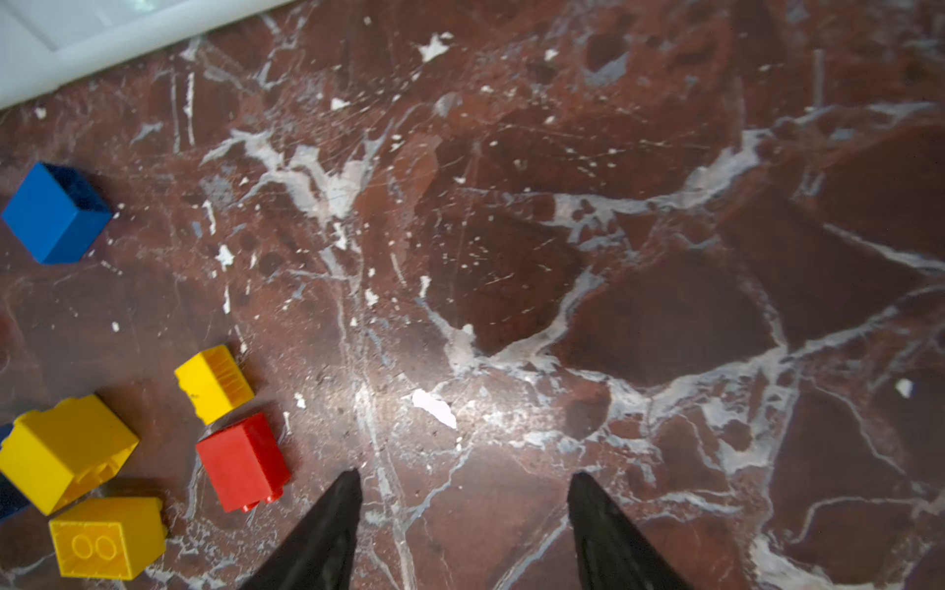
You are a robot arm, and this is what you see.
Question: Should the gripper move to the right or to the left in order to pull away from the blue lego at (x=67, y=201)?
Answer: right

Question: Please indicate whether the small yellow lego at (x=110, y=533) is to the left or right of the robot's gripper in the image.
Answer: left

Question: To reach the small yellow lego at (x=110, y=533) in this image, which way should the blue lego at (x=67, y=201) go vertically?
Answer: down

